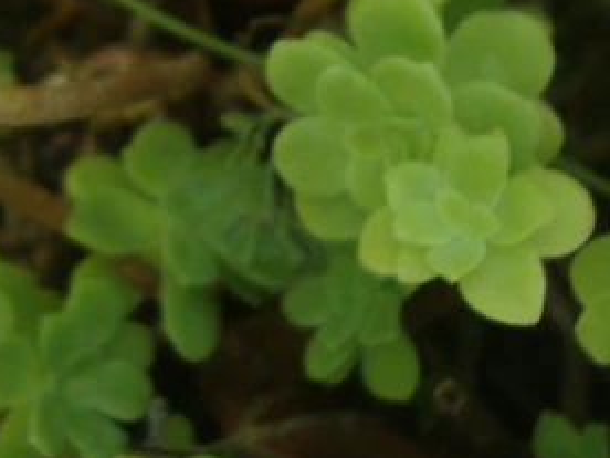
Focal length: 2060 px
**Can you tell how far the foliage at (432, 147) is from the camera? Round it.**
0.31 meters

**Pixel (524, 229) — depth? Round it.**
0.30 meters

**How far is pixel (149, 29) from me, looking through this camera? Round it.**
0.37 meters

